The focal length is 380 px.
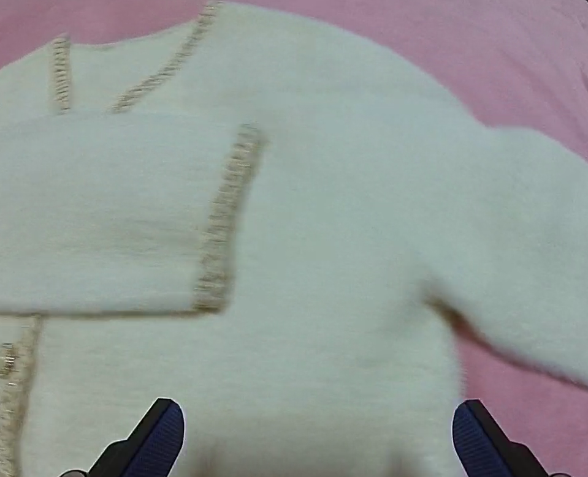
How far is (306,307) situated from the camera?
22.5 centimetres

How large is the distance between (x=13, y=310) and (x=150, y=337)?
0.405 feet

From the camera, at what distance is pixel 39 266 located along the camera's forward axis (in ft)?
0.775

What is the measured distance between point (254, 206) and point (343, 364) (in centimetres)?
12.0

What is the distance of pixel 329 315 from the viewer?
0.221m

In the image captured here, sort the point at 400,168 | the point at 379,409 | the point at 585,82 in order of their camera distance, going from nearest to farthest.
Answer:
the point at 379,409 → the point at 400,168 → the point at 585,82

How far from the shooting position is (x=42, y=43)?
0.414 metres

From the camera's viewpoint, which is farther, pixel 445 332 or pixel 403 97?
pixel 403 97

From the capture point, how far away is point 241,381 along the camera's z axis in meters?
0.205

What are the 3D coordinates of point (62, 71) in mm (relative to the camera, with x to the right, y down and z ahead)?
(-267, -206, 349)

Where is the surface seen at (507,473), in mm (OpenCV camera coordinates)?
(52, 55, 67)

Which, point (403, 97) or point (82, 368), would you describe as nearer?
point (82, 368)

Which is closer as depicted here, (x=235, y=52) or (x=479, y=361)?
(x=479, y=361)

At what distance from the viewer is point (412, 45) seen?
14.06 inches

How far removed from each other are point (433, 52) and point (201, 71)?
0.236 m

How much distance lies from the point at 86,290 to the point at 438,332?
235 mm

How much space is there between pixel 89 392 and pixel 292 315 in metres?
0.140

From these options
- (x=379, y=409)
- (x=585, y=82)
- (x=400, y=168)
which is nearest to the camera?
(x=379, y=409)

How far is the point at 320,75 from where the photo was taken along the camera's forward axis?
0.321 metres

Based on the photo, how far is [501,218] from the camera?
0.245m

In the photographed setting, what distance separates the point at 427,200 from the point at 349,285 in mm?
85

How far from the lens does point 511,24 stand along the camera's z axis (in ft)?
1.354

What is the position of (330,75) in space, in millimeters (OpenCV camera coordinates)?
(31, -151, 321)
